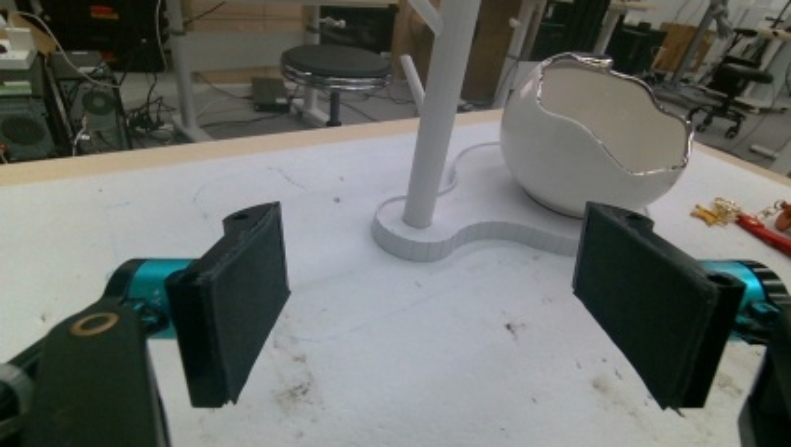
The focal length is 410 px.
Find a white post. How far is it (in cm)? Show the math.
Location: (448, 92)
Endpoints: (424, 109), (455, 115)
Size in pixels = √((455 - 424)² + (115 - 109)²) = 32 px
True size ≈ 1.8 cm
Depth = focal length · true size / size in pixels = 410 · 1.8 / 32 = 23.1 cm
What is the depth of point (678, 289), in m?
0.070
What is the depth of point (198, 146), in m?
0.350
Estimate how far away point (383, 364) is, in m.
0.193
